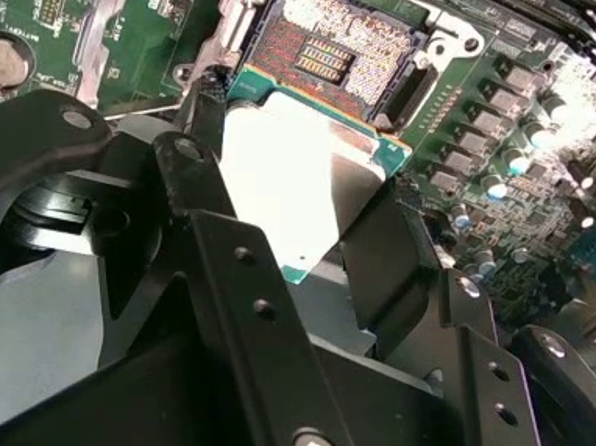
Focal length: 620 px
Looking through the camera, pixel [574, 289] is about 29.0 centimeters away.
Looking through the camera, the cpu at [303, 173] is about 14.6 centimeters away.
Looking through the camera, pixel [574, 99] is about 25.0 centimeters away.
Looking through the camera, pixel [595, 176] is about 26.9 centimeters away.
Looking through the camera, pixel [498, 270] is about 30.5 centimeters away.
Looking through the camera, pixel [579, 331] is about 29.2 centimeters away.
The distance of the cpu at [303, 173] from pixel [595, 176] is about 17.5 centimeters.
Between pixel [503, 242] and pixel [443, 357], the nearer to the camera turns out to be pixel [443, 357].
